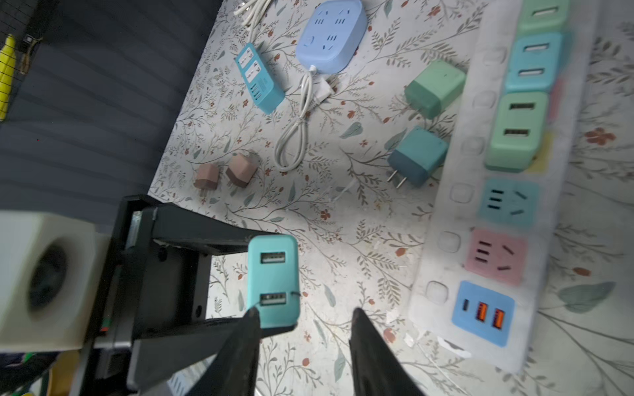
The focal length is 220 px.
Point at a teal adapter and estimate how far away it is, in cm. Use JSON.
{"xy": [274, 266], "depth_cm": 11.1}
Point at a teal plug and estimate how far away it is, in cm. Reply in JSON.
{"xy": [417, 157], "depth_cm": 22.7}
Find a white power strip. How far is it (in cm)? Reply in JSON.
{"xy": [441, 275], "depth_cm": 19.0}
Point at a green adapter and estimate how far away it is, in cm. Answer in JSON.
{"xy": [522, 110], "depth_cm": 14.9}
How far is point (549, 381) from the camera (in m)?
0.165
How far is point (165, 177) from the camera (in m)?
0.589
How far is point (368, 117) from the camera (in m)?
0.299
